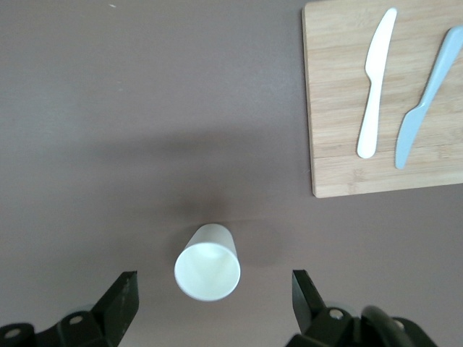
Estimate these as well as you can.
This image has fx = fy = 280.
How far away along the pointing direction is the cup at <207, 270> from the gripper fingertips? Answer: The cup at <207, 270>: 0.206 metres.
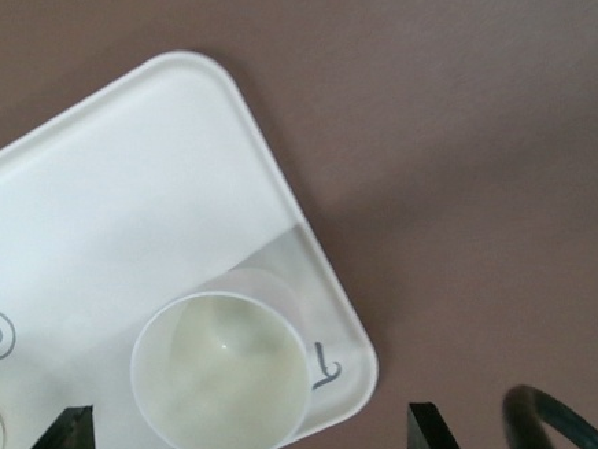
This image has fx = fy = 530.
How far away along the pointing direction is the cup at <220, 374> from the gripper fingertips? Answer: The cup at <220, 374>: 0.137 metres.
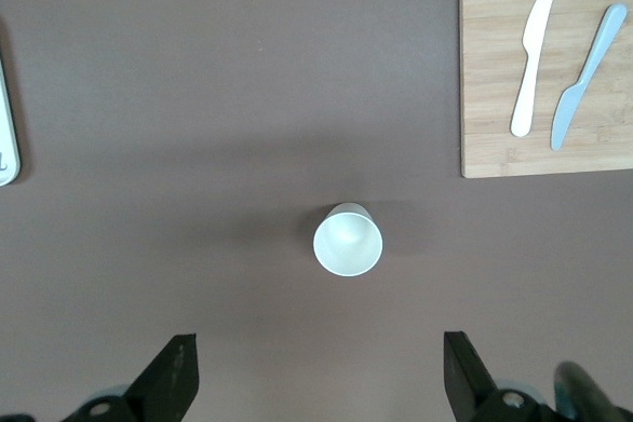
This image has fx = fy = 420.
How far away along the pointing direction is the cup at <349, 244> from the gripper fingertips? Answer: The cup at <349, 244>: 0.372 metres.
